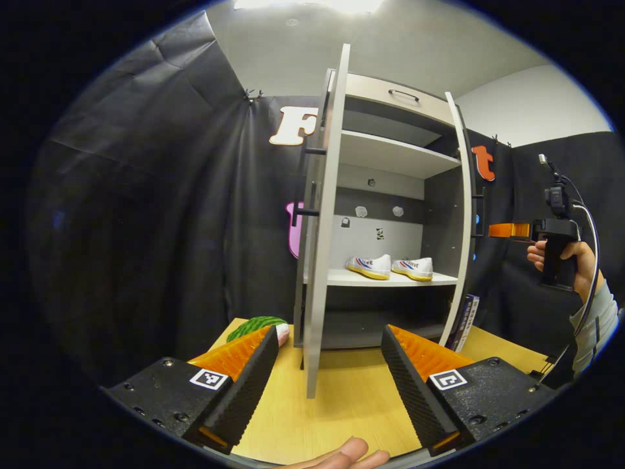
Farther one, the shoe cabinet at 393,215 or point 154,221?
The shoe cabinet at 393,215
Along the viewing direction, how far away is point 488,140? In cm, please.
82 cm
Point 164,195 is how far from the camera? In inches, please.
20 in
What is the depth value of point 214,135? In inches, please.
29 in
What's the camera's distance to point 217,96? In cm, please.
62 cm
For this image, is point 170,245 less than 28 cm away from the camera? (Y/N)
N
